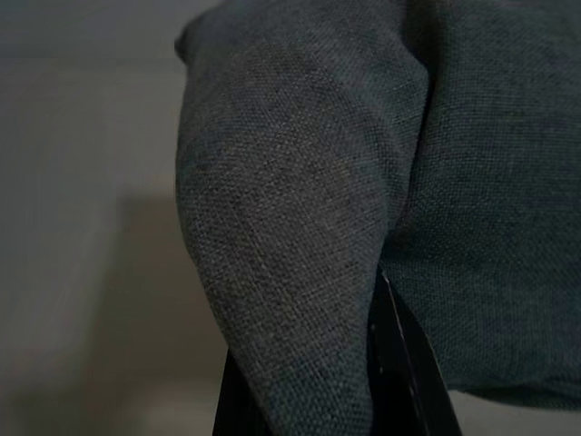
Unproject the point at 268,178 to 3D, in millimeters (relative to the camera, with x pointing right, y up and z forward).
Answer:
(-5, 7, 67)

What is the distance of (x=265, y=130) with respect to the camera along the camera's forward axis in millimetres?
71

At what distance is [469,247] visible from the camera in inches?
3.60

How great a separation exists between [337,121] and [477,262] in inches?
2.04

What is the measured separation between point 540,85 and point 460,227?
1.51 inches

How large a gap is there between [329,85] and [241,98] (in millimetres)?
19

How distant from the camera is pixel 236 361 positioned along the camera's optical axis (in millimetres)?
62

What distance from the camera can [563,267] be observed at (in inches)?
3.62

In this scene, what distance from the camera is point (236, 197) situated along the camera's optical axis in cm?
6.6

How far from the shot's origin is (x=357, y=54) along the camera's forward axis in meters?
0.085

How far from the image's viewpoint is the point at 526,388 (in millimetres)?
103

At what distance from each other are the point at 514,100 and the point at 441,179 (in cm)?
2.5

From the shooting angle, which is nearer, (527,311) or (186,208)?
(186,208)

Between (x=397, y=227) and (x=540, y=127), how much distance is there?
0.040 m

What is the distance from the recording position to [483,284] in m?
0.094

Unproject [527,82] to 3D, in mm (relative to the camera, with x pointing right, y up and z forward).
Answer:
(56, 32, 87)

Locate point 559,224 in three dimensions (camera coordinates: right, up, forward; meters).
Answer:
(0.064, -0.002, 0.089)

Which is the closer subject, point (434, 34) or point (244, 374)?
point (244, 374)

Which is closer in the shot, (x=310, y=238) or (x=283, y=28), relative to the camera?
(x=310, y=238)

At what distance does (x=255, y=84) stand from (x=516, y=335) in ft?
0.287

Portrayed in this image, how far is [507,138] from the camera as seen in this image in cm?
8.6
